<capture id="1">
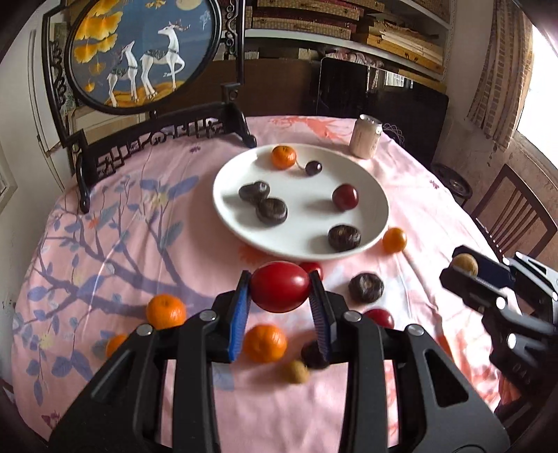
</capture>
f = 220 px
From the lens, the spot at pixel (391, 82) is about 929 millimetres away.
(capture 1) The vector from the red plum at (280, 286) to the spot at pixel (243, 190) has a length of 195 millimetres.
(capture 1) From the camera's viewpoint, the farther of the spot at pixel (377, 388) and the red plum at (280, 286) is the red plum at (280, 286).
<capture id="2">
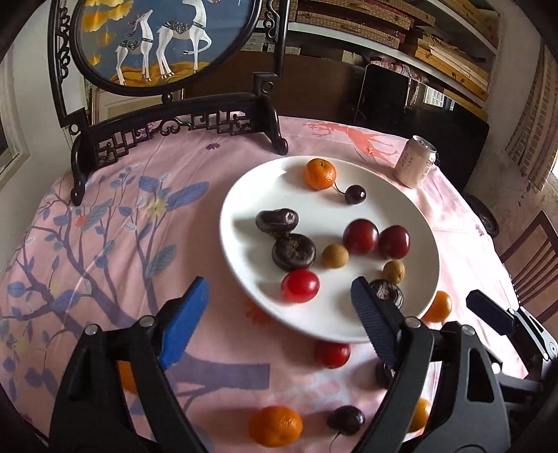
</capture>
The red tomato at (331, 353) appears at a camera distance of 138 millimetres.
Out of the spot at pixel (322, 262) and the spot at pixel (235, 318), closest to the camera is the spot at pixel (235, 318).
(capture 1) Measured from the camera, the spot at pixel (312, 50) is 934 millimetres away.
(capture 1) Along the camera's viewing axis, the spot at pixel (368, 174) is 340 millimetres out.
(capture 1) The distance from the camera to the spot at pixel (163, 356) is 63 millimetres.
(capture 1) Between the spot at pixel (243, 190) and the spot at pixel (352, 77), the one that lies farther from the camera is the spot at pixel (352, 77).
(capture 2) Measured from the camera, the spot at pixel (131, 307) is 158 millimetres away.
